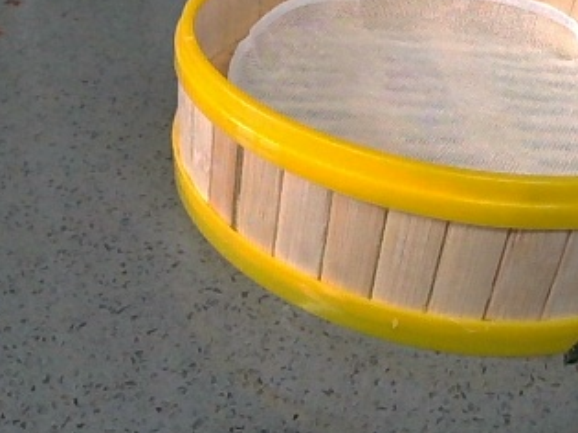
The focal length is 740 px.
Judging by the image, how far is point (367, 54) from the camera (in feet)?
1.165

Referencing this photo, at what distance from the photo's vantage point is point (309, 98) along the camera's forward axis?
1.033 feet

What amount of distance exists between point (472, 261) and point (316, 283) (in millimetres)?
50

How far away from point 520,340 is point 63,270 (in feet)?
0.505

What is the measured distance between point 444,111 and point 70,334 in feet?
0.592

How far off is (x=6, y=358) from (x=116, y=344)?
34mm

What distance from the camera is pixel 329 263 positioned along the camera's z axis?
0.778 feet

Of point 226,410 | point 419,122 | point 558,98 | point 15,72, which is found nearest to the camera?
point 226,410

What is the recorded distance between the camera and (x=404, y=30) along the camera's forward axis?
1.239 feet

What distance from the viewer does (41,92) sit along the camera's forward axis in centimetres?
35.7

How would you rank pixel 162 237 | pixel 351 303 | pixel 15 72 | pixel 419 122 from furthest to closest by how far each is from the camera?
pixel 15 72
pixel 419 122
pixel 162 237
pixel 351 303

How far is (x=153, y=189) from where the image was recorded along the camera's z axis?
0.982 feet

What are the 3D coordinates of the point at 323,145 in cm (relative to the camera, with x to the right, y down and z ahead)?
(1.0, -2.1, 21.9)

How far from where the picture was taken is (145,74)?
38.3 cm

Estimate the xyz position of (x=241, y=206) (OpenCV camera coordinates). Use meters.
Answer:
(-0.017, -0.004, 0.251)

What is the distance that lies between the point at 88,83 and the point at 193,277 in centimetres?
15.6

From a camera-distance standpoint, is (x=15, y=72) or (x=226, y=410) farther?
(x=15, y=72)

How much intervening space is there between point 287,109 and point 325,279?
9.1 cm

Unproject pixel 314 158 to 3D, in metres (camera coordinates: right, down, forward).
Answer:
(0.007, -0.017, 0.219)

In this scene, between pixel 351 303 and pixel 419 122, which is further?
pixel 419 122

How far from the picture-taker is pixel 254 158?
0.769ft

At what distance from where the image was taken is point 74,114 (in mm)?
343

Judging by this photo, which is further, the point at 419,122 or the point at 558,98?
the point at 558,98
